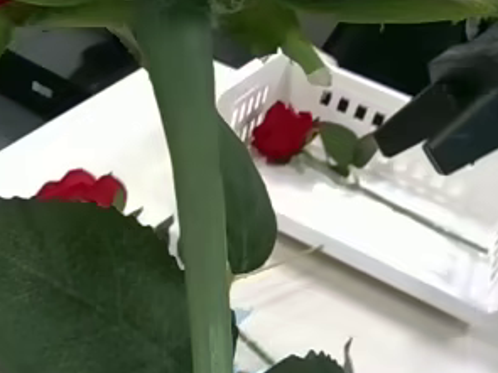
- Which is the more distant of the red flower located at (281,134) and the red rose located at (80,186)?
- The red flower
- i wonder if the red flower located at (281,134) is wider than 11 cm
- No
